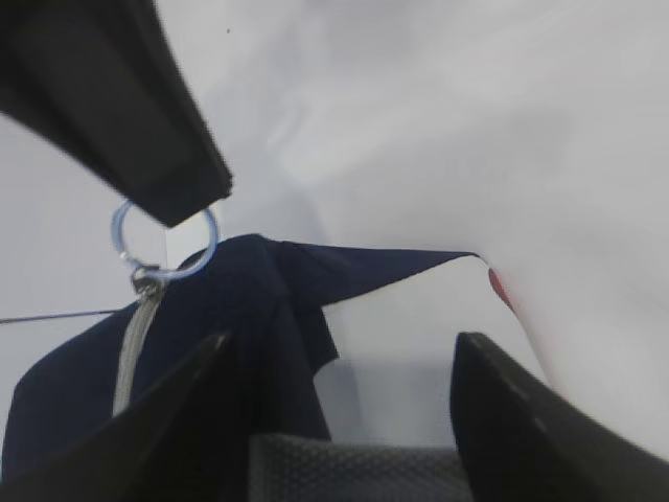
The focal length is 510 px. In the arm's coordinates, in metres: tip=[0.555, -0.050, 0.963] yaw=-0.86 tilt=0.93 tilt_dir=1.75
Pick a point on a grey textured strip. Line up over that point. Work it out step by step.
Grey textured strip: pixel (355, 472)
Where the gripper would land: (643, 317)
Gap right in the image ≈ 0.009 m (measured in the arm's xy plane; from this camera angle, the point appears left of the landing spot)
Gap up in the image ≈ -0.018 m
Image right, in the arm's axes = (cos(yaw), sin(yaw)) = (cos(-0.86), sin(-0.86)) = (0.652, -0.758)
Image up, in the arm's axes = (-sin(yaw), cos(yaw)) = (0.758, 0.652)
Move = gap right · image right + gap up · image up = 0.009 · (0.652, -0.758) + (-0.018) · (0.758, 0.652) = (-0.008, -0.019) m
Goal = tip + move = (0.555, -0.050) + (-0.008, -0.019) = (0.547, -0.069) m
Distance to move = √((-0.008)² + (-0.019)²) = 0.021 m
Lined up before moving (within 0.02 m)? 0.021 ≥ 0.02, so no
